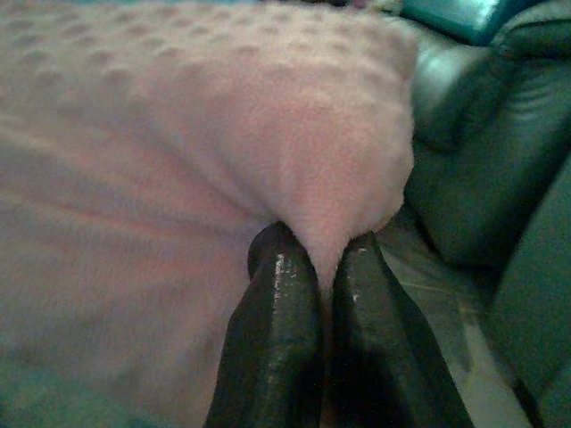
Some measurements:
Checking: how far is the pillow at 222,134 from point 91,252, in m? 0.05 metres.
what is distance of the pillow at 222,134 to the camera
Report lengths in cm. 9 centimetres.
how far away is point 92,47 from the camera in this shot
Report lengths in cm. 12 centimetres.
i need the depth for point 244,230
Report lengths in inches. 4 inches.
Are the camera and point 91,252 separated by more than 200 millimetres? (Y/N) N.
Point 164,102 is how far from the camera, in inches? 4 inches.
